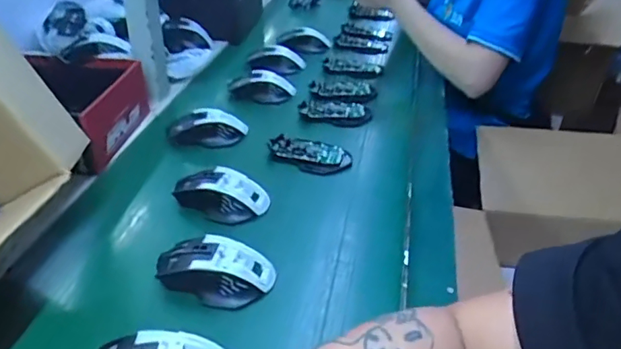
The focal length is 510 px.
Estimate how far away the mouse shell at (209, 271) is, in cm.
50.3
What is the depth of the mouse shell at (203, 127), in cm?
73.6
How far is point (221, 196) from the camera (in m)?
0.586
